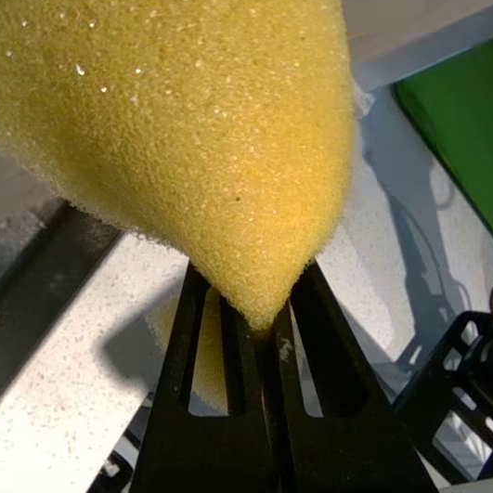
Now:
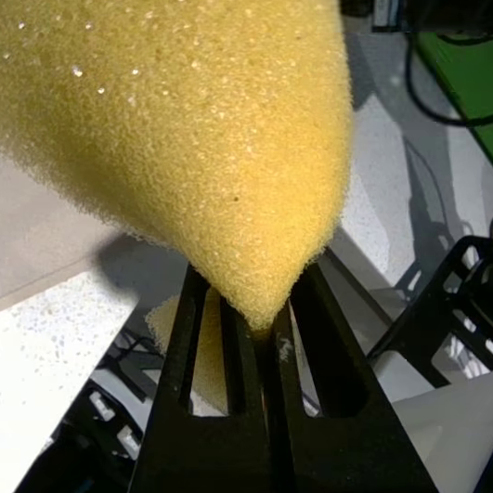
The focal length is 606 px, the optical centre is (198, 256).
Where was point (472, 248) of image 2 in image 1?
[471, 323]
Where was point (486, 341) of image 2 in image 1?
[487, 418]
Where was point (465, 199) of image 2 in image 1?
[464, 271]
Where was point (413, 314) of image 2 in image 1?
[414, 392]
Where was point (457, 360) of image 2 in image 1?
[458, 432]
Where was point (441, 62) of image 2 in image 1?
[440, 138]
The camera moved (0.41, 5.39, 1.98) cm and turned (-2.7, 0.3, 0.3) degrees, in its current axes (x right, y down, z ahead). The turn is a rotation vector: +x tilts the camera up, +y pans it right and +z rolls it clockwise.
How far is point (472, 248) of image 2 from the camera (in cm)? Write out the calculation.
Same point in image 1: (471, 323)
Lens distortion: small
Without the rotation = (471, 323) rotated by (2.7, -0.3, -0.3) degrees = (466, 293)
Shift in y = 293 - 248 = 45 px
Pixels from centre = 293 - 256 = 37 px
Depth = (focal length × move down - pixels from centre × move ahead) / shift = (606 × 5.39 - 37 × 1.98) / 45 = (3266.34 - 73.26) / 45 = 3193.08 / 45 = 71.0 cm
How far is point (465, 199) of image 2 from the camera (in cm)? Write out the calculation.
Same point in image 1: (464, 271)
Lens distortion: small
Without the rotation = (464, 271) rotated by (2.7, -0.3, -0.3) degrees = (460, 241)
Shift in y = 241 - 199 = 42 px
Pixels from centre = 241 - 256 = -15 px
Depth = (focal length × move down - pixels from centre × move ahead) / shift = (606 × 5.39 - (-15) × 1.98) / 42 = (3266.34 - (-29.7)) / 42 = 3296.04 / 42 = 78.5 cm
